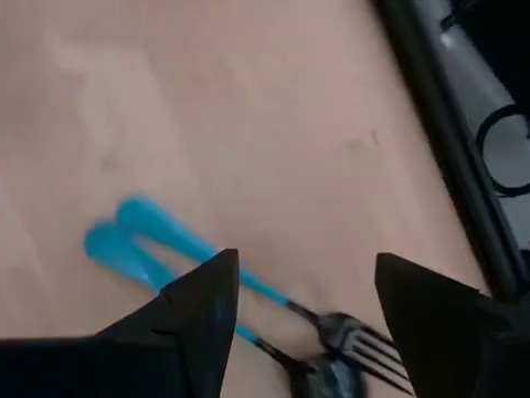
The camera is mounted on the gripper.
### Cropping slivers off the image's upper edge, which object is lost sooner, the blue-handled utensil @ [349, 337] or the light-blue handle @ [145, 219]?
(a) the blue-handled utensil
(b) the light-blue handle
(b) the light-blue handle

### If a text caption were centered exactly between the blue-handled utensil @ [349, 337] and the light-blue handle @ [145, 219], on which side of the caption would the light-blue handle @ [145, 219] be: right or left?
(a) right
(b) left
(b) left

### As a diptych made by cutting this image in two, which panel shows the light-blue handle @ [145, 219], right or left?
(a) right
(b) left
(b) left

